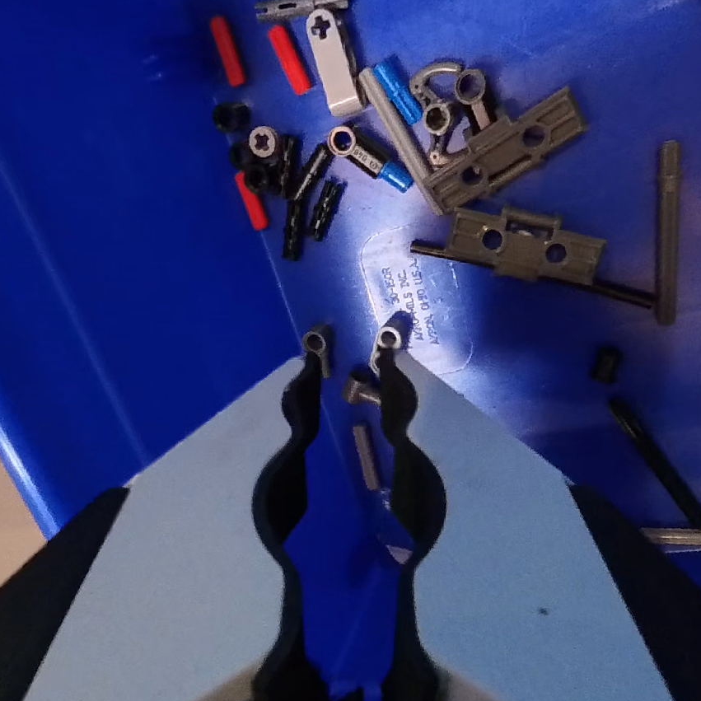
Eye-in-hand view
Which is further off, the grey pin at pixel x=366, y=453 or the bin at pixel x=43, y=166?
the grey pin

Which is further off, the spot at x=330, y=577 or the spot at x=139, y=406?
the spot at x=330, y=577

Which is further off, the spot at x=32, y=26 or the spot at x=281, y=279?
the spot at x=281, y=279

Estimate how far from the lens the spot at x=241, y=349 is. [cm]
~18.3 cm

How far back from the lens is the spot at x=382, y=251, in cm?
~19.1 cm

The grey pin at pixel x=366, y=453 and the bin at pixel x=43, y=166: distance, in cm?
~12.1 cm

